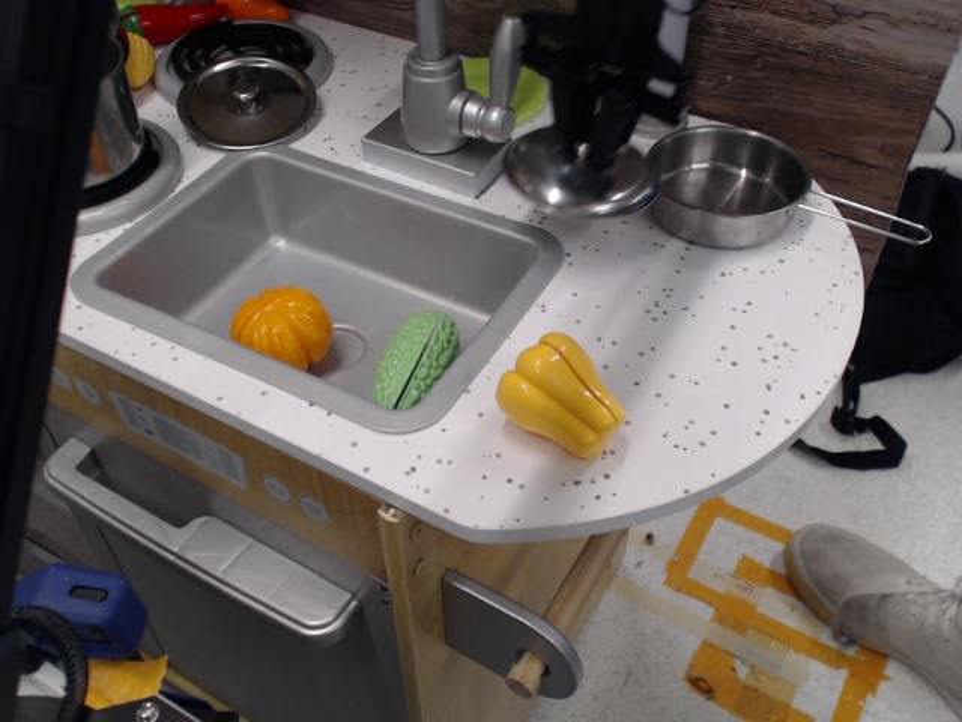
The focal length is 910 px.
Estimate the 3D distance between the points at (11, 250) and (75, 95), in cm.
3.1
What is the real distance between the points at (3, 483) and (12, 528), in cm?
1.2
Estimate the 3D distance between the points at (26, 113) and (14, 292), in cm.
3.4
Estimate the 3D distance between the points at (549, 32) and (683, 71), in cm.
7.6
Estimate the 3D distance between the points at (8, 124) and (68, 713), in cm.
18.3
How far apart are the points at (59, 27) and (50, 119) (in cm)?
1.6
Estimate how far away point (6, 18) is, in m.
0.16
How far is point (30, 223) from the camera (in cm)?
17.2
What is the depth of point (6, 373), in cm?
17.9
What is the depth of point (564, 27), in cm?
49.2
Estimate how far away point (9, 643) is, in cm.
20.1
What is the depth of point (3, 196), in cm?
16.5
